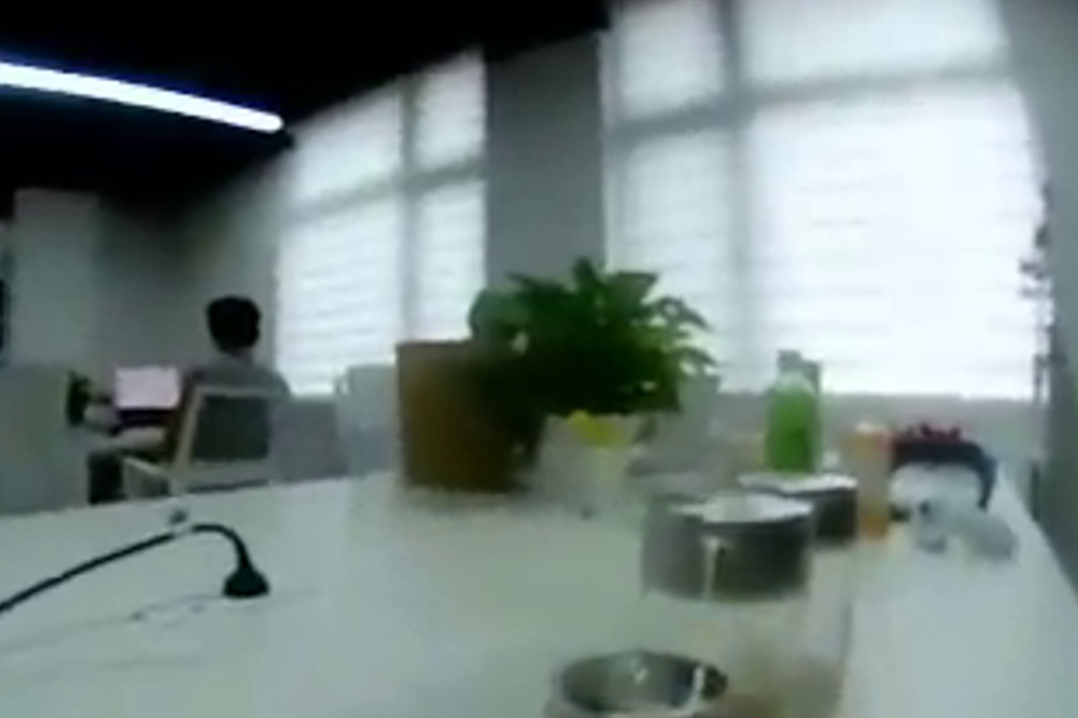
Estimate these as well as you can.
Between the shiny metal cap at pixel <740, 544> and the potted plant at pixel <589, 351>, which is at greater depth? The potted plant
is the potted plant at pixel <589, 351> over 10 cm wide Yes
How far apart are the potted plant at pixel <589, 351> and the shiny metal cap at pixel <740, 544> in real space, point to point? ~0.883 m
